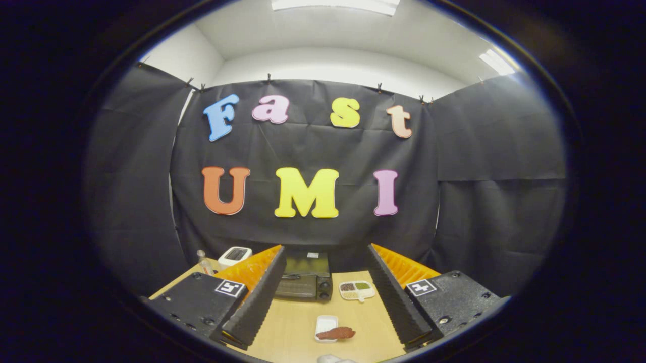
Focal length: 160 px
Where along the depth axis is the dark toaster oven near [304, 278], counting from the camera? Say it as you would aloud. Nineteen inches.
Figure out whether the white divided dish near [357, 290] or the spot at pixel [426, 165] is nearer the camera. The white divided dish near [357, 290].
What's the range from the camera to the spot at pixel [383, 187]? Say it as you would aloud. Thirty-six inches.
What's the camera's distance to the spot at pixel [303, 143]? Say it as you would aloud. Thirty-five inches.
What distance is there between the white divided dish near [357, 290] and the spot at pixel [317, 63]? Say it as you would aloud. Sixty-seven inches.
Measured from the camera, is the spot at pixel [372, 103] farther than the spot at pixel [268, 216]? Yes.
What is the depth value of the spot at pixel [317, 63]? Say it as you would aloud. Thirty-six inches.
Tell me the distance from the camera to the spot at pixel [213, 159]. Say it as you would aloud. Thirty inches.
